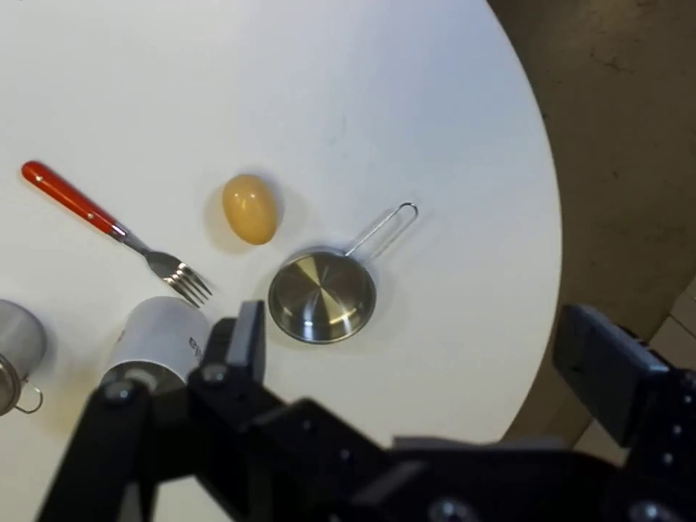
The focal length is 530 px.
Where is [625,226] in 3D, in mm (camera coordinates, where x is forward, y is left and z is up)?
(1223, -608, 76)

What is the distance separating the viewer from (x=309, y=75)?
0.42 m

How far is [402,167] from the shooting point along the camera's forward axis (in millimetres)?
459

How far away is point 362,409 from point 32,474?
38.9cm

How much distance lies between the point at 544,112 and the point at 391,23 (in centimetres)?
79.6

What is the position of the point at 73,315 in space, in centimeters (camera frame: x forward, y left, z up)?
(50.1, 26.8, -5.3)

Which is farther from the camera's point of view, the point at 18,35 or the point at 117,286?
the point at 117,286

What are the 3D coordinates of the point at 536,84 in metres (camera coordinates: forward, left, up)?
(1.079, -0.368, 0.348)

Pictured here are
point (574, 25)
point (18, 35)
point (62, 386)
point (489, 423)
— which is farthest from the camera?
point (574, 25)

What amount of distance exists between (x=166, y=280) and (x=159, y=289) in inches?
0.75

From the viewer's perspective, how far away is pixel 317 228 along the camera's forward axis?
47.9 cm

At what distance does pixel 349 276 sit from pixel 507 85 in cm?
20.3

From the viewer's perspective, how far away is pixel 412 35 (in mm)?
411

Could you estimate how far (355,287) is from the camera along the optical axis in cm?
48.5

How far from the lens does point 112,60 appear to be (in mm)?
402

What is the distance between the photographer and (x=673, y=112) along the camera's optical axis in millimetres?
1120

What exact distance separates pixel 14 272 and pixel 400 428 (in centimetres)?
42.7

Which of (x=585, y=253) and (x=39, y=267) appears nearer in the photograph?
(x=39, y=267)

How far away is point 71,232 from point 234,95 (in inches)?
7.69

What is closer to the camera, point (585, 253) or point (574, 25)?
point (574, 25)

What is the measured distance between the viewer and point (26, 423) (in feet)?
1.83

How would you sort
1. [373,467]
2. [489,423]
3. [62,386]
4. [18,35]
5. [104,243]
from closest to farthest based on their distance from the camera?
[373,467] < [18,35] < [104,243] < [62,386] < [489,423]

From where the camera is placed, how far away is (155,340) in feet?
1.45
